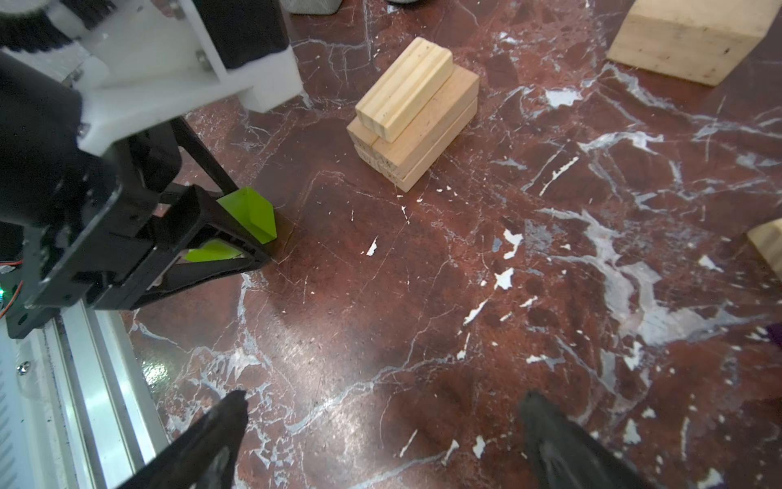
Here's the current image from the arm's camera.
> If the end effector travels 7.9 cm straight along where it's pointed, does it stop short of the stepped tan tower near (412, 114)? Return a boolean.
true
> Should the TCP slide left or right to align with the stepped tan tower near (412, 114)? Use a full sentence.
To bring the tool in line with the stepped tan tower near (412, 114), nudge it right.
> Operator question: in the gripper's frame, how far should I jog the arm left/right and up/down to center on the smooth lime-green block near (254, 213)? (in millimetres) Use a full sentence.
Aligning the claw with the smooth lime-green block near (254, 213) in the tool frame takes 85 mm left and 20 mm up.
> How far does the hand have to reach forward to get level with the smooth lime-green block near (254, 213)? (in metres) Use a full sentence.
The remaining forward travel before the fingers are even with the smooth lime-green block near (254, 213) is 0.120 m.
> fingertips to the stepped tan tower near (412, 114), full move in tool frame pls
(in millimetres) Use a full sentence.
The fingertips will meet the stepped tan tower near (412, 114) after a gripper-frame move of 22 mm right, 79 mm up and 123 mm forward.
